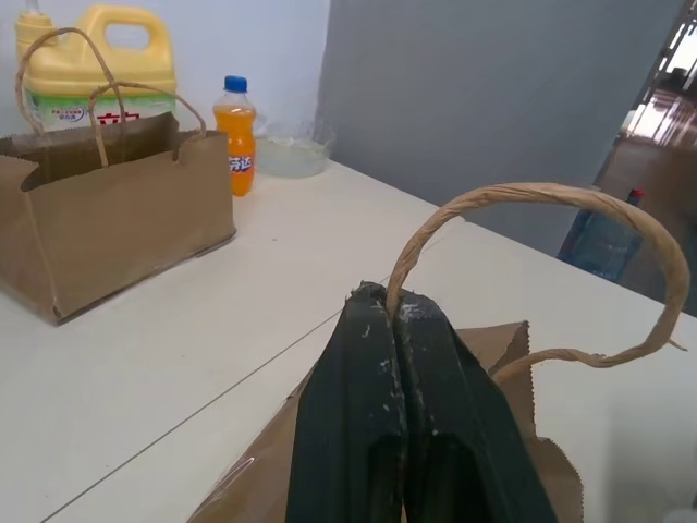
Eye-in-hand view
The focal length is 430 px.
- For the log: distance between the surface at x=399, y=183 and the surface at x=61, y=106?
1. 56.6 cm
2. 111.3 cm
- 1.
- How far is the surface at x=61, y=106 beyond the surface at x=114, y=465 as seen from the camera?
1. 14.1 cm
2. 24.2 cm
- 1.
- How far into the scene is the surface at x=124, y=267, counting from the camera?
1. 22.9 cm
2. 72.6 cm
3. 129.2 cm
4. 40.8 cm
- 4.
